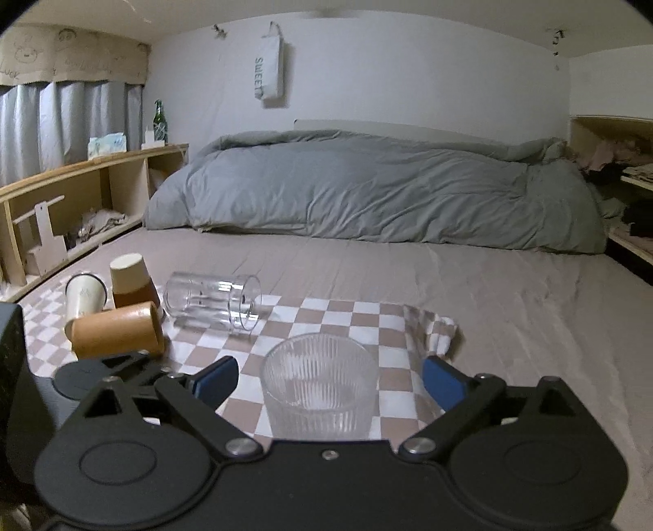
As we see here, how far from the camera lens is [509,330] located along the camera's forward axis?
1.737 ft

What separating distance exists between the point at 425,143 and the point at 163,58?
1.41 metres

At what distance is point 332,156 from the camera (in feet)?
3.53

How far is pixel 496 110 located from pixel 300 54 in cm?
91.7

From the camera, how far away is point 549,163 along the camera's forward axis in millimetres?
1052

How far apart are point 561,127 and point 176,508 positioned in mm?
1736

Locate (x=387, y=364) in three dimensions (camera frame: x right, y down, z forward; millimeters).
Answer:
(63, 95, 347)

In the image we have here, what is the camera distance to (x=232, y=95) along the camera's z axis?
117.5cm

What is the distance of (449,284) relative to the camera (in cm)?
70.5

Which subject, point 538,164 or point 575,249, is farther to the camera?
point 538,164

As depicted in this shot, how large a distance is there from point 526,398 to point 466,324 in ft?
1.71

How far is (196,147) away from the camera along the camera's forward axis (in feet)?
4.26

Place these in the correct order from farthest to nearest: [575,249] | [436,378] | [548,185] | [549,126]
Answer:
[549,126] → [548,185] → [575,249] → [436,378]

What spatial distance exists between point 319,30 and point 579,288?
1413mm

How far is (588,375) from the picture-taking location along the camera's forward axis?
379 millimetres

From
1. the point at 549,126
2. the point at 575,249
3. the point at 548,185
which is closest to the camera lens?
the point at 575,249

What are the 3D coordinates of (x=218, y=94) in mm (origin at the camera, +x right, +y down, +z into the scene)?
(-553, -901, 1173)

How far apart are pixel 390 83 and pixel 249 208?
0.82 m

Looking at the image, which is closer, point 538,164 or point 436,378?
point 436,378

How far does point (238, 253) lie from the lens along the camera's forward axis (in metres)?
0.86

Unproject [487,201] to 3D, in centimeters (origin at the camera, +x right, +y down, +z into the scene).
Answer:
(54.3, -29.4, 95.6)

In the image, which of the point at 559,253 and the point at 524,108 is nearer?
the point at 559,253

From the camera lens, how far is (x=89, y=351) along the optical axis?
27.4 centimetres
